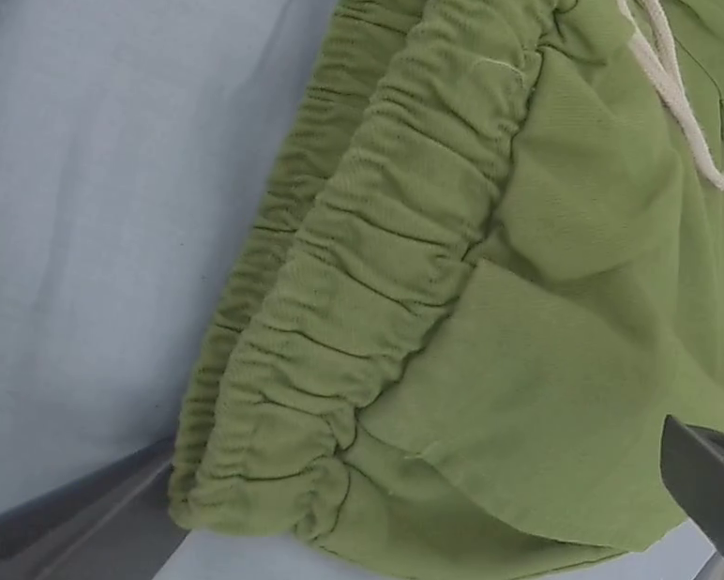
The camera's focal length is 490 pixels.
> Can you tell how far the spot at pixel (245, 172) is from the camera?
About 9.1 cm
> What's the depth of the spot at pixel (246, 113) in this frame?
About 8.9 cm
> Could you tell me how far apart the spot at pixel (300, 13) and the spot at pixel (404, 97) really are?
About 3.6 cm
